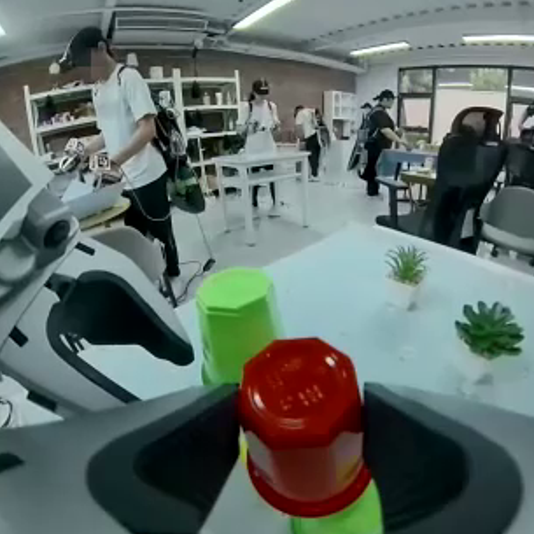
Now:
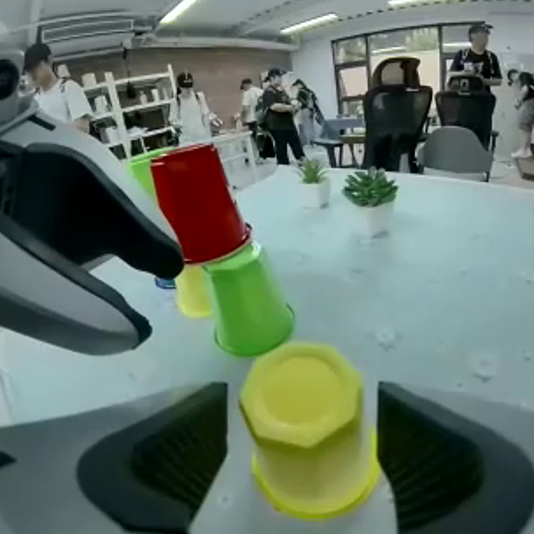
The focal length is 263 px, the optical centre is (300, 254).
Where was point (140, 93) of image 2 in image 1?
[205, 94]
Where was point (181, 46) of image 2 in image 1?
[251, 53]
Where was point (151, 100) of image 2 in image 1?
[214, 103]
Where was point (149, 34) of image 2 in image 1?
[221, 37]
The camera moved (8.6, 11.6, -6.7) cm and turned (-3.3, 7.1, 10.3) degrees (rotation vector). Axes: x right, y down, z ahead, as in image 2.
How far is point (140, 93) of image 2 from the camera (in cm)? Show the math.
Same point in image 1: (205, 94)
Lens distortion: too large to triangulate
Depth by eye ≈ 326.2 cm
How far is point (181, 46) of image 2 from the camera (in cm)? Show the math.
Same point in image 1: (251, 53)
Lens distortion: too large to triangulate
Depth by eye ≈ 364.4 cm
